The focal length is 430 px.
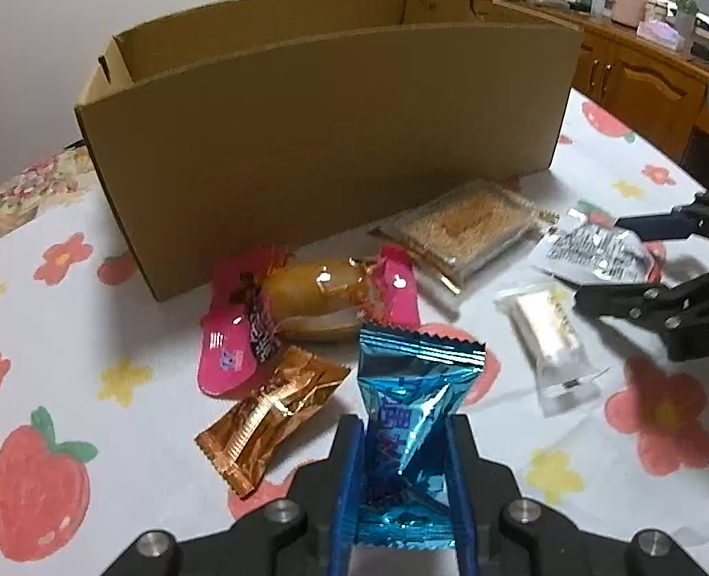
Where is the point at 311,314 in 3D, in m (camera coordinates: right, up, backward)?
(-0.019, -0.011, -0.184)

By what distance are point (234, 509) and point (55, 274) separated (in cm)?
22.6

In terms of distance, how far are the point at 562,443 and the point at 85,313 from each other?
27.1 centimetres

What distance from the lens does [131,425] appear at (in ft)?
0.578

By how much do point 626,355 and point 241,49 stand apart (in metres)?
0.400

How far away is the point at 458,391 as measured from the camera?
0.387ft

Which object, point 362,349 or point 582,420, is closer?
point 362,349

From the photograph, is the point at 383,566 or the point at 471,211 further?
the point at 471,211

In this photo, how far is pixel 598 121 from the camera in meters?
0.384

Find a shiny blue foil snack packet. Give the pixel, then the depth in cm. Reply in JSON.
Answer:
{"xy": [410, 415], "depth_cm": 11.6}

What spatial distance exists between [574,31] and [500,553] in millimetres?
303

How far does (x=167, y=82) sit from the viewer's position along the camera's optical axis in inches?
6.07

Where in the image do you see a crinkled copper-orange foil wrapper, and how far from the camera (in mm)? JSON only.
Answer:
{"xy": [270, 418], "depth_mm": 161}

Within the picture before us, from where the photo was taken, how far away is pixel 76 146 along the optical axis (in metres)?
1.029

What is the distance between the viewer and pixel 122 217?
186 millimetres

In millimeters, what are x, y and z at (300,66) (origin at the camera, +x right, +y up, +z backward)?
(-27, 101, -177)

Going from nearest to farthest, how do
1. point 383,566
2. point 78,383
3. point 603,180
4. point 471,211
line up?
point 383,566, point 78,383, point 471,211, point 603,180

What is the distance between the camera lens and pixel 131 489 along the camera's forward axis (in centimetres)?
15.4

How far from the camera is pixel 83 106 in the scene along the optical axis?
0.466 feet
